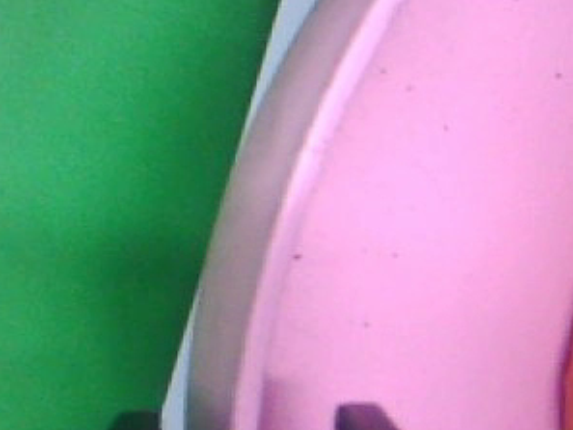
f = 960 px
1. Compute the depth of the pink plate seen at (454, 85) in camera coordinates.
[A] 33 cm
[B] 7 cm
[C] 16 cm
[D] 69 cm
[C] 16 cm
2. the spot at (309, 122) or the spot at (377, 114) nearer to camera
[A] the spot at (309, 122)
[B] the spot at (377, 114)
[A] the spot at (309, 122)
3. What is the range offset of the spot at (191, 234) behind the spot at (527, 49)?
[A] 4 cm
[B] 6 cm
[A] 4 cm
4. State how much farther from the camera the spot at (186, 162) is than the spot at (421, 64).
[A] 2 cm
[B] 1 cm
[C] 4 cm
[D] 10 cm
[C] 4 cm
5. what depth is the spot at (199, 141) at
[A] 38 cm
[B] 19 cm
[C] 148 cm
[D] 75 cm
[B] 19 cm
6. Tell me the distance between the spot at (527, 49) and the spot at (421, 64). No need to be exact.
2 cm
